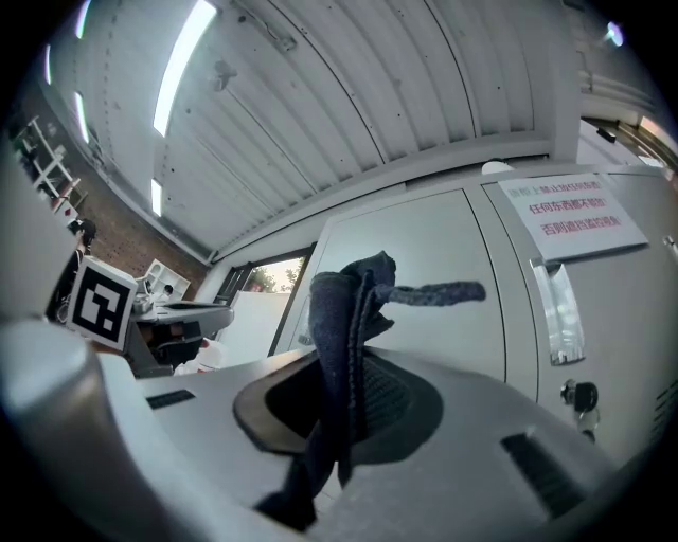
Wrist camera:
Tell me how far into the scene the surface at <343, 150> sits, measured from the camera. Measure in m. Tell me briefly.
The surface at <343, 150> appears at a camera distance of 1.140 metres.
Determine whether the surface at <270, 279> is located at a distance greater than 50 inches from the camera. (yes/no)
yes
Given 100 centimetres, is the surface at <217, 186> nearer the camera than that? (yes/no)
no
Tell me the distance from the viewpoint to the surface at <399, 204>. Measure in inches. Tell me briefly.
The range from the camera to the surface at <399, 204> is 10.6 inches.
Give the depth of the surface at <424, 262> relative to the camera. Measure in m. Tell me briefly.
The surface at <424, 262> appears at a camera distance of 0.185 metres.
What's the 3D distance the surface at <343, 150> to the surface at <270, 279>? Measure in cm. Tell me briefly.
The Euclidean distance from the surface at <343, 150> to the surface at <270, 279> measures 177.2 centimetres.
